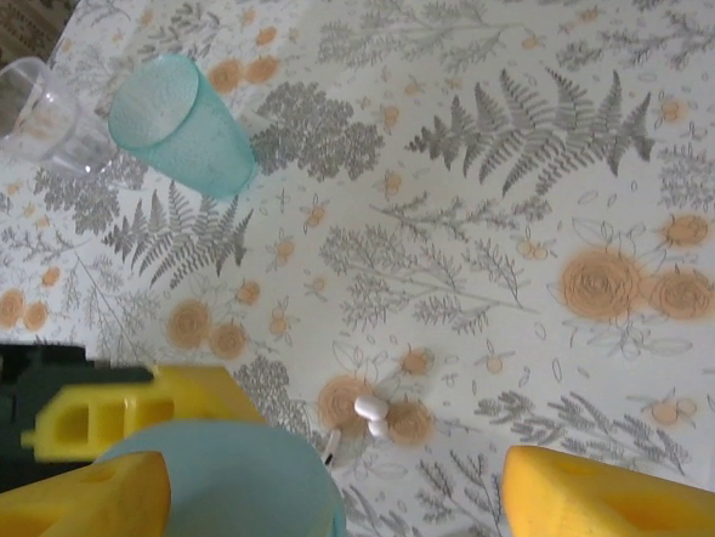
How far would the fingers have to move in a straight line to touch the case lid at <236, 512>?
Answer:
0.022 m.
